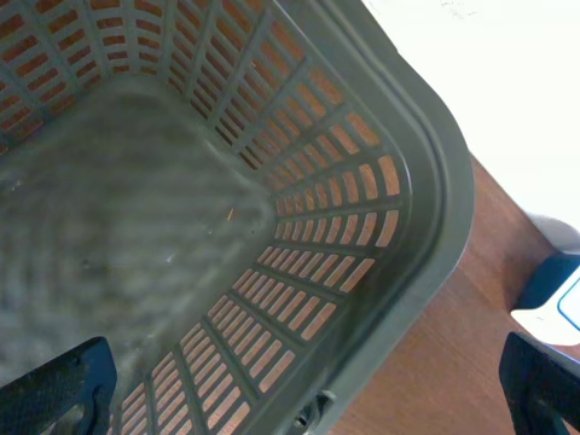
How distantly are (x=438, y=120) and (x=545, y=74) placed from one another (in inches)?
11.64

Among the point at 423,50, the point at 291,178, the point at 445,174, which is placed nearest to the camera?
the point at 445,174

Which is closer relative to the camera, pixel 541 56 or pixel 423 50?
pixel 541 56

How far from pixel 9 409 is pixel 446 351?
0.555m

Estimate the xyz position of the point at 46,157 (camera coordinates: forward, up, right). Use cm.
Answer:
(38.3, 5.7, -23.1)

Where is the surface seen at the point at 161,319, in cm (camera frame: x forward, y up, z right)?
(40.4, -10.3, -13.0)

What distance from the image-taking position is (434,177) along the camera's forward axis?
212mm

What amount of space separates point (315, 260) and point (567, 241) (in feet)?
1.609

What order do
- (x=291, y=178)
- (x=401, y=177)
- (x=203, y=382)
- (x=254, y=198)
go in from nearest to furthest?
(x=401, y=177) < (x=203, y=382) < (x=291, y=178) < (x=254, y=198)

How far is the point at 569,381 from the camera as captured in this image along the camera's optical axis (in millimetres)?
68

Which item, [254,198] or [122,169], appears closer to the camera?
[122,169]

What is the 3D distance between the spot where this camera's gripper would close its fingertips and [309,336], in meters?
0.139

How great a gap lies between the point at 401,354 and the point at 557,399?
0.475 metres

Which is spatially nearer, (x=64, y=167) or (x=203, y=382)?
(x=203, y=382)

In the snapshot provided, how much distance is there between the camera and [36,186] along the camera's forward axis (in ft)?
1.246

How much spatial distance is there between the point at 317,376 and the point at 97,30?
30.6cm

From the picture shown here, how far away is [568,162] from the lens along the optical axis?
47.4cm

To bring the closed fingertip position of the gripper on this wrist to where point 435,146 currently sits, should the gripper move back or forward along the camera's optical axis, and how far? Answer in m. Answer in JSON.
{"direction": "forward", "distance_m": 0.114}

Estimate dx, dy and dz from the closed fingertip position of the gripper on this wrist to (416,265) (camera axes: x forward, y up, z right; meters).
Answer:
(0.111, 0.009, 0.063)

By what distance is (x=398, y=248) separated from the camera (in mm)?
225

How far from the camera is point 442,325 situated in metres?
0.532

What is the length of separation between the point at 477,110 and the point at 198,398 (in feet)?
1.554

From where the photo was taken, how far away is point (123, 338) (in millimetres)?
393

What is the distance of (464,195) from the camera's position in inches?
8.26

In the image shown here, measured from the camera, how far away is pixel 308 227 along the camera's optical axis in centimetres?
36.1

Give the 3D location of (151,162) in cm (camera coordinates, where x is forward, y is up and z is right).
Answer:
(41.1, 5.7, -14.2)

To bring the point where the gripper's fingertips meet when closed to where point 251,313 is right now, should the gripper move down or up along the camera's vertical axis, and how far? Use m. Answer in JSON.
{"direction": "down", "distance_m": 0.044}
